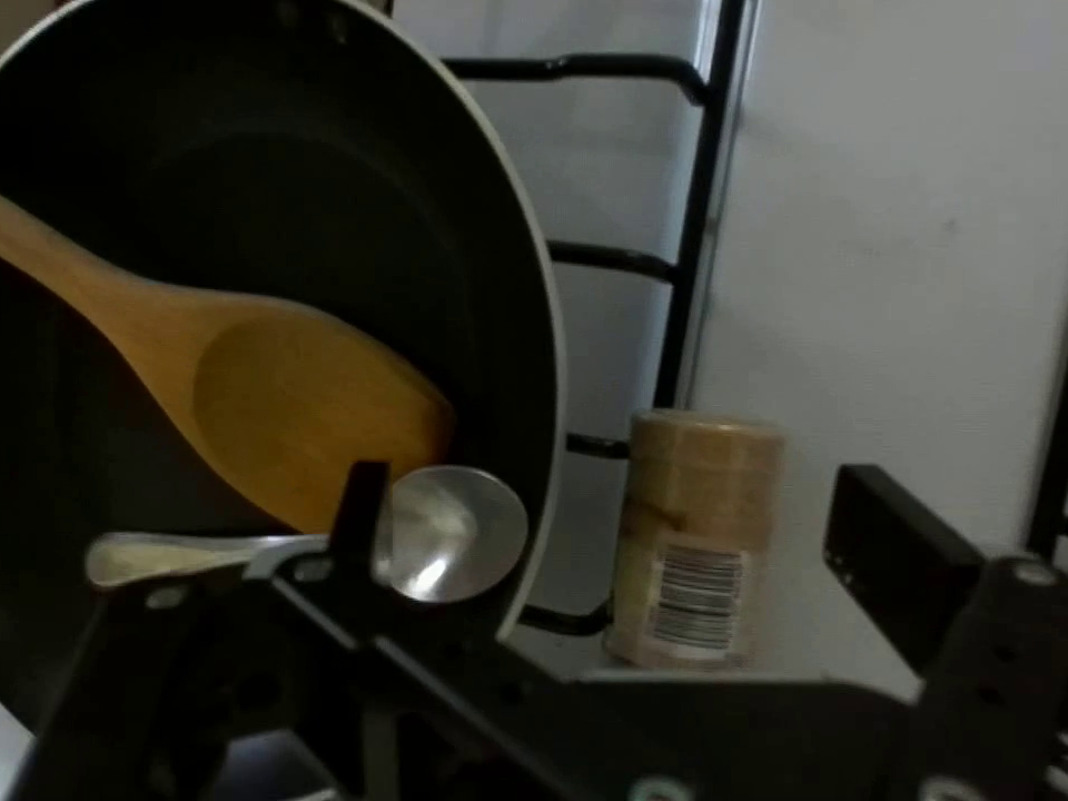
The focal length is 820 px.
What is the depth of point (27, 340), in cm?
31.9
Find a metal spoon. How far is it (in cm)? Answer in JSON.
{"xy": [456, 528], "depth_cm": 24.4}
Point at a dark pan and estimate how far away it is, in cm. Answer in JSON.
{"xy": [269, 168], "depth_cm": 29.2}
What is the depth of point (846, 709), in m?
0.09
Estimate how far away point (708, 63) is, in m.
0.28
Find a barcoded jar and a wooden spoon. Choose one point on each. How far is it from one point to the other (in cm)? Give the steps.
Barcoded jar: pixel (701, 533), depth ≈ 23.5 cm
Wooden spoon: pixel (302, 401), depth ≈ 26.4 cm
Offset in the image plane ≈ 12.6 cm
Depth offset = 26.4 - 23.5 = 2.9 cm
Distance = √(offset in the image plane² + depth offset²) = √(12.6² + 2.9²) = 12.9 cm
